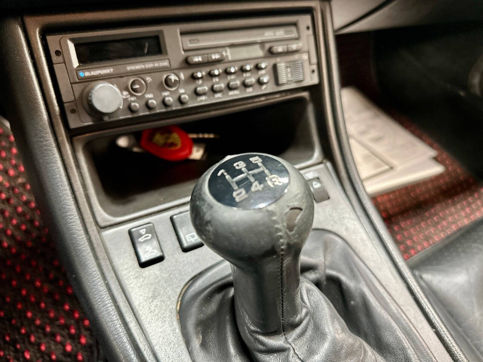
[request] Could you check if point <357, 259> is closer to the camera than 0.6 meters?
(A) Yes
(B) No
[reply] (A)
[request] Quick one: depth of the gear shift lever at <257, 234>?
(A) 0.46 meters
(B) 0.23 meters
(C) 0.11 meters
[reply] (B)
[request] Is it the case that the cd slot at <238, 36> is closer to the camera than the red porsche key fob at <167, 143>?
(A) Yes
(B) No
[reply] (A)
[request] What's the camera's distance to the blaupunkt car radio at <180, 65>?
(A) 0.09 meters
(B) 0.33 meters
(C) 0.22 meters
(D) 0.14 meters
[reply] (B)
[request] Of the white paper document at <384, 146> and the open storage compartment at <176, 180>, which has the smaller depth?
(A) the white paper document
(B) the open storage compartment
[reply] (B)
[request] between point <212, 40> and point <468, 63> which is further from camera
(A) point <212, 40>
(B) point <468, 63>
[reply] (B)
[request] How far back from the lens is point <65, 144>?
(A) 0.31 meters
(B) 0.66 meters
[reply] (A)
